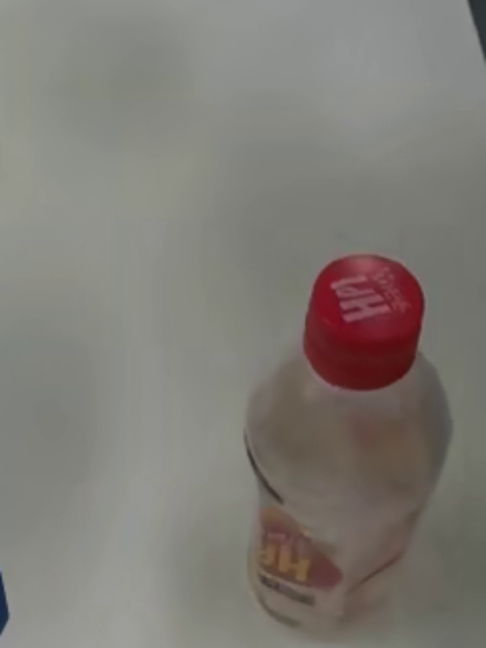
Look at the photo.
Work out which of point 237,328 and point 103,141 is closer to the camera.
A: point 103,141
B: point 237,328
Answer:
B
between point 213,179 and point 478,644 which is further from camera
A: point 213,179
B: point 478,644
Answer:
A
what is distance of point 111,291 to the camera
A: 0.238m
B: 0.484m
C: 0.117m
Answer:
B
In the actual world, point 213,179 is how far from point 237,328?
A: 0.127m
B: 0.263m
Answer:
A
